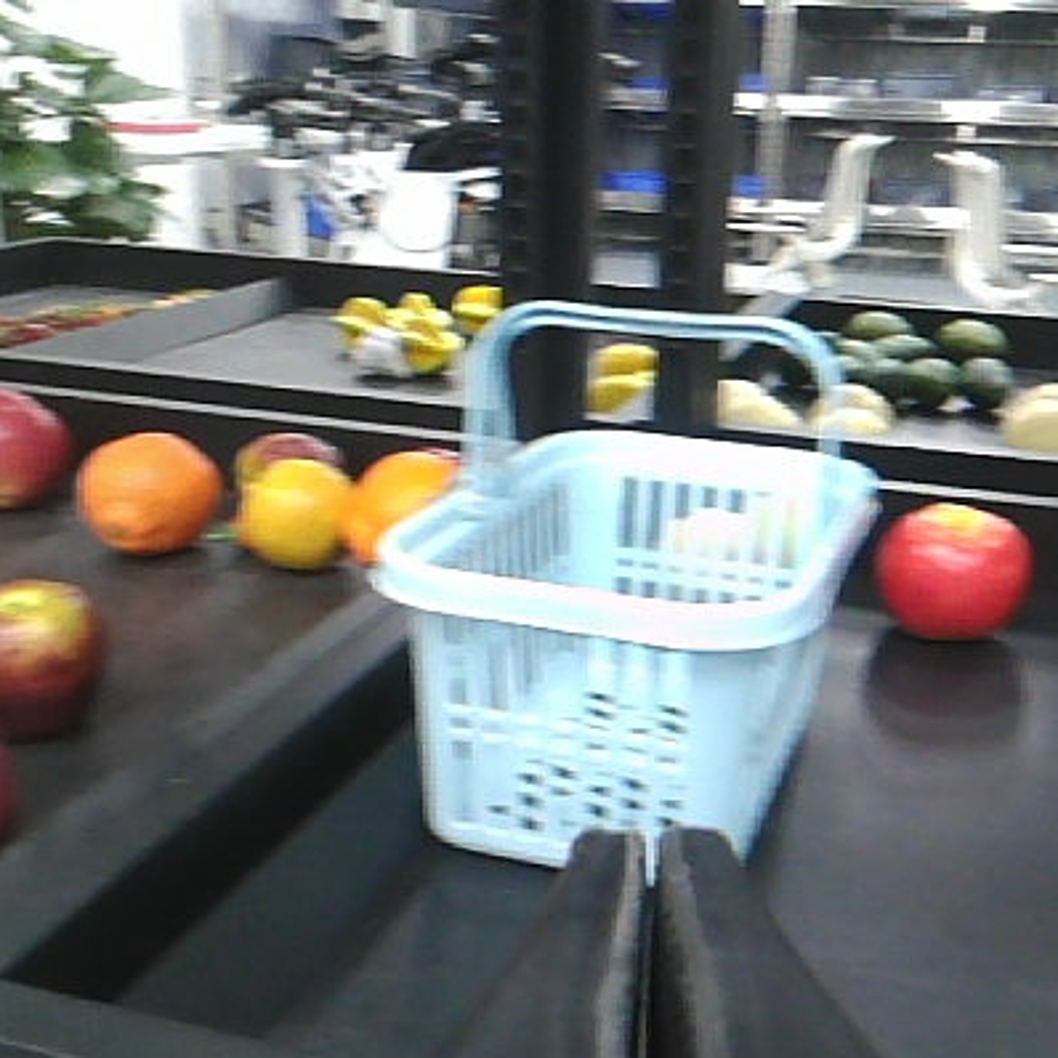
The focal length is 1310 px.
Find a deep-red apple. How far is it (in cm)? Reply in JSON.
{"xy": [25, 652], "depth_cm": 69.0}
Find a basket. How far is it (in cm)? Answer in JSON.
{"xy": [639, 546], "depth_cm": 80.6}
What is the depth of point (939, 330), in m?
1.71
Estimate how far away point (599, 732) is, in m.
0.57
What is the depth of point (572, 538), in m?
0.80
